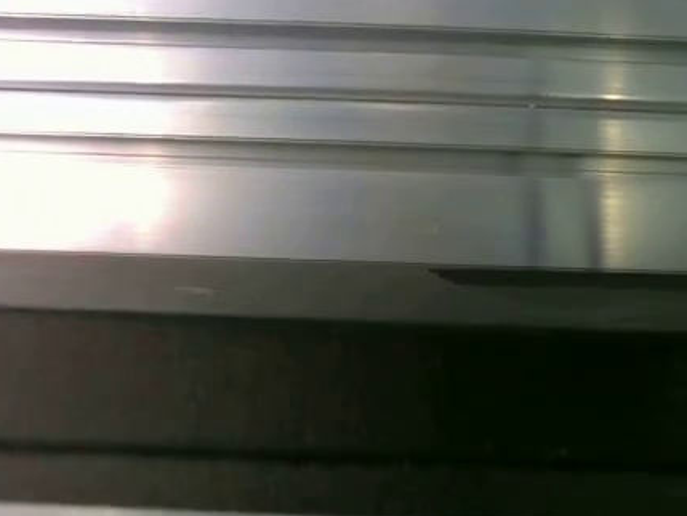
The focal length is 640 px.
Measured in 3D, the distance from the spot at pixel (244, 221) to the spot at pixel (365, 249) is 1.7 inches.
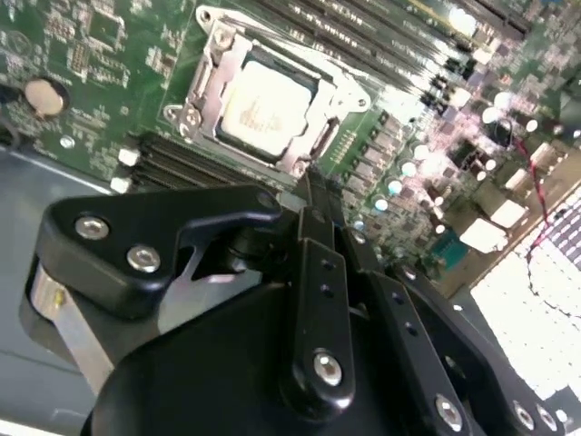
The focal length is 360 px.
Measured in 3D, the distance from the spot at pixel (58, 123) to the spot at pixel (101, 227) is 7.1 inches.
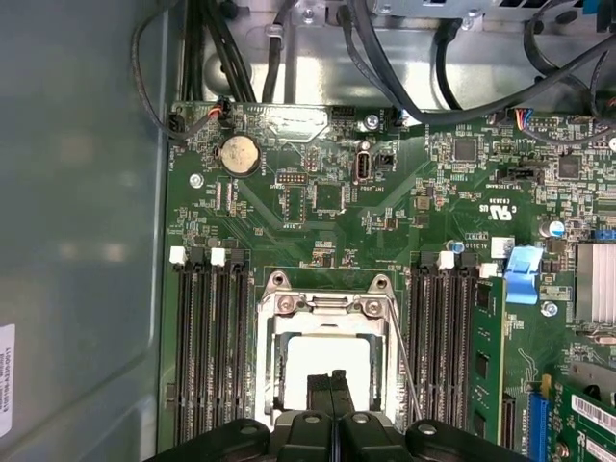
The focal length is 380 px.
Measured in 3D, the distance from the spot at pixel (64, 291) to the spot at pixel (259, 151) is 4.6 inches.
